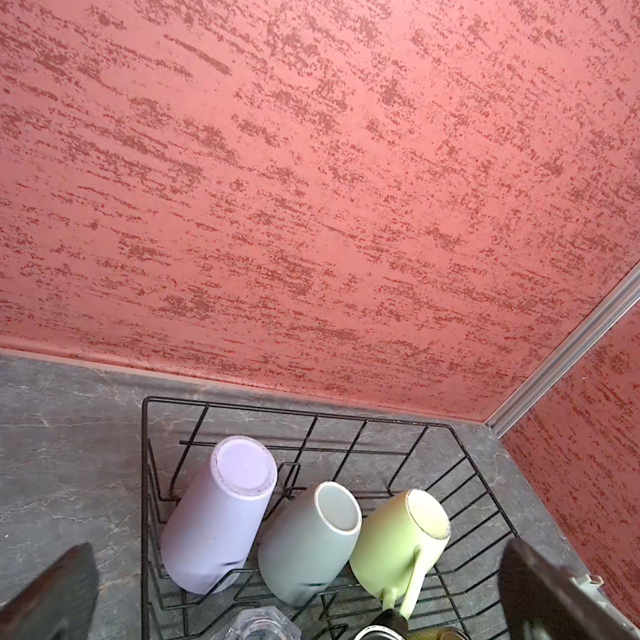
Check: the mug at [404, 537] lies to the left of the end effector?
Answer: no
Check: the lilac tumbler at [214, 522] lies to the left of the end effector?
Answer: yes
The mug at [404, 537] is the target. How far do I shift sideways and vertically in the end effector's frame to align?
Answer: 0.112 metres right, then 0.283 metres down
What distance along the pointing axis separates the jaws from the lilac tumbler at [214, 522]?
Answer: 0.170 metres
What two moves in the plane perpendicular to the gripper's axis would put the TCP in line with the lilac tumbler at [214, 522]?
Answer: 0.068 metres left, then 0.194 metres down
